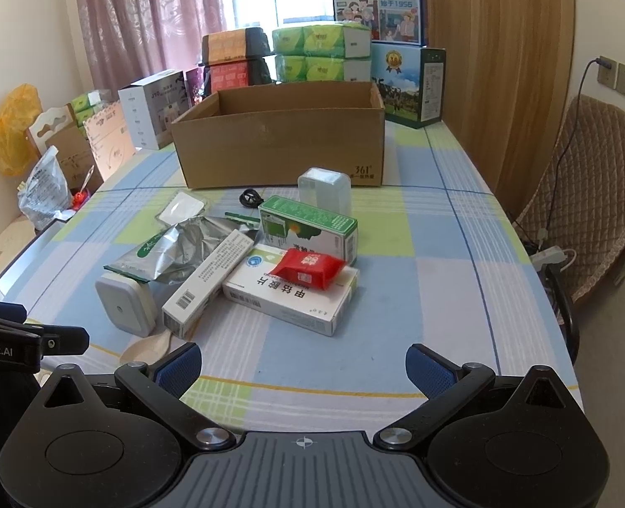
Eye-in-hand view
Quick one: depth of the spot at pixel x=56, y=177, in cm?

That's 97.3 cm.

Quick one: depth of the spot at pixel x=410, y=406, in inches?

Its depth is about 8.8 in.

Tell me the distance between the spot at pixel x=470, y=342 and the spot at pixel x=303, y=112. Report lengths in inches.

14.2 in

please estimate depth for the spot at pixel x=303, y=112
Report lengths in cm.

Somewhere near 41.3 cm.

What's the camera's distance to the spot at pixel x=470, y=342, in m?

Somewhere near 0.263 m.

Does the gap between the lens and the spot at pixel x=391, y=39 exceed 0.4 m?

yep

